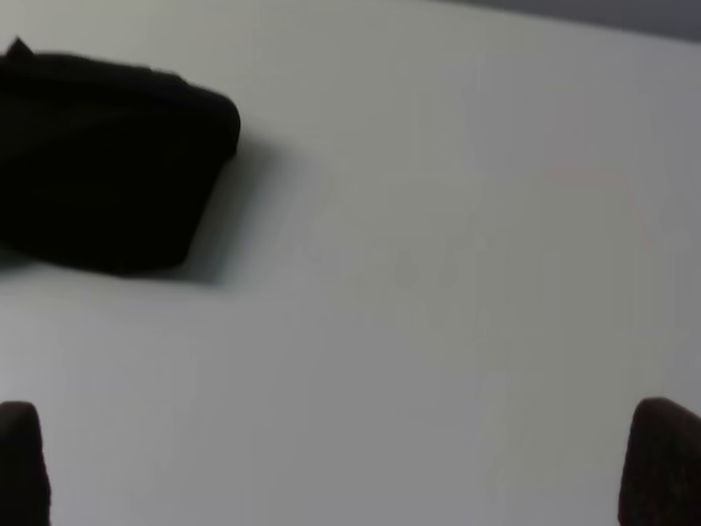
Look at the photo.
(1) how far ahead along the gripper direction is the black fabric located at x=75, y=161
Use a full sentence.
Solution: Measured along the approach axis, the fingertips are short of the black fabric located at x=75, y=161 by 34.0 cm.
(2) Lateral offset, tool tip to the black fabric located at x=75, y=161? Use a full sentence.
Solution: For the fingers to line up with the black fabric located at x=75, y=161, the hand should shift 14.3 cm left.
